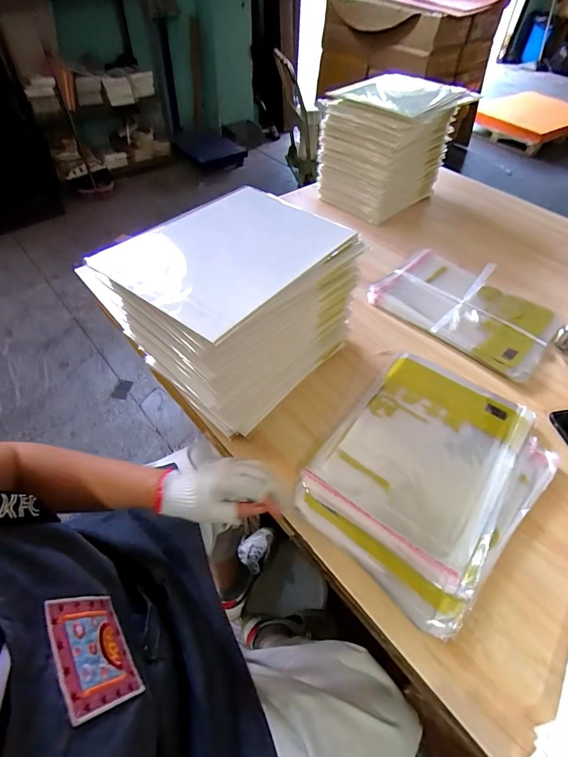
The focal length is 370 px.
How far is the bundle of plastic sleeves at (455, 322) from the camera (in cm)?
80.0
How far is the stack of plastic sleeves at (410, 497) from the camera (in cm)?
56.3
